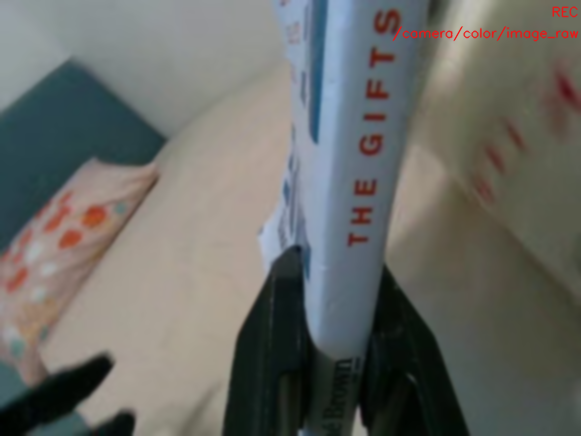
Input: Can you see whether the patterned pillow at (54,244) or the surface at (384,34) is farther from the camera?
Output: patterned pillow at (54,244)
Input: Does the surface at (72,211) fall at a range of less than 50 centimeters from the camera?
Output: no
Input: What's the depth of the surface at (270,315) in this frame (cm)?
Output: 7.0
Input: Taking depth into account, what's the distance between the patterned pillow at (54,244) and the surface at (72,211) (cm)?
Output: 10.7
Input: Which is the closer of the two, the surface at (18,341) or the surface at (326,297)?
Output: surface at (326,297)
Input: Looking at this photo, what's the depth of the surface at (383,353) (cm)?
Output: 6.4
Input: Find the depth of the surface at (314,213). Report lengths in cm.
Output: 6.2
